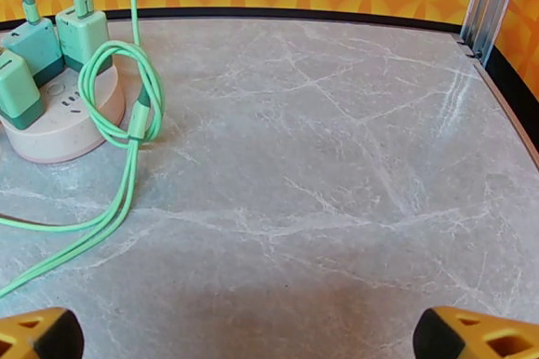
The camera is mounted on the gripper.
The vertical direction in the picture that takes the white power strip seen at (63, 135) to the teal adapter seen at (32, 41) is up.
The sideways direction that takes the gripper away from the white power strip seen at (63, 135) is right.
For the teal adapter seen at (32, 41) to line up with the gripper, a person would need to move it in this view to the right.
